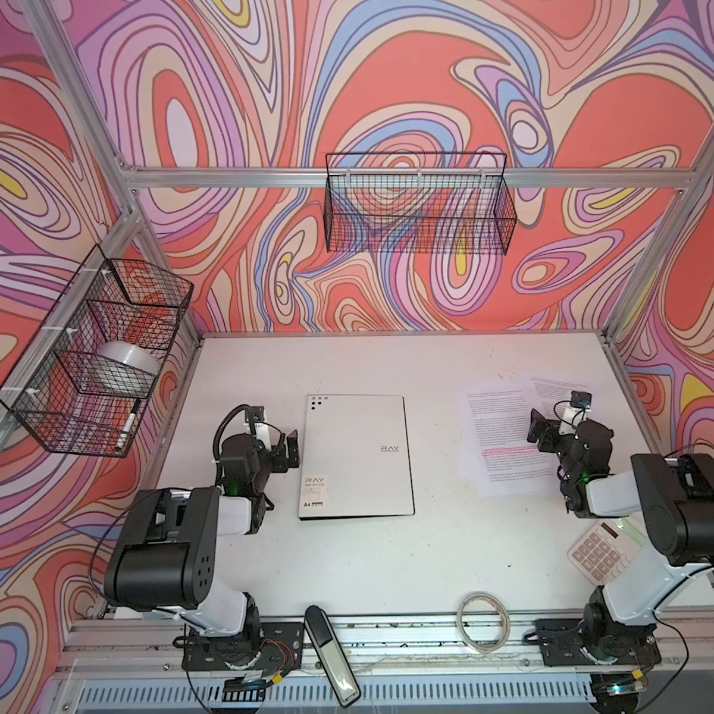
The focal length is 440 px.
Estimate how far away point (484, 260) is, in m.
1.121
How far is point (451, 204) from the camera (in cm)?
100.2
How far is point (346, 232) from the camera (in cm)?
105.5
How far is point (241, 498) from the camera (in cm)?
67.7
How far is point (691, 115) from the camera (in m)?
0.857
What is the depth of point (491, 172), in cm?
91.8
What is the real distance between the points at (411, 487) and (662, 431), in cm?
64.7
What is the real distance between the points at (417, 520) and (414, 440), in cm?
19.0
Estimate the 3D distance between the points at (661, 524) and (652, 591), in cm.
12.7
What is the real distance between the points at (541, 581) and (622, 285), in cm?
79.9
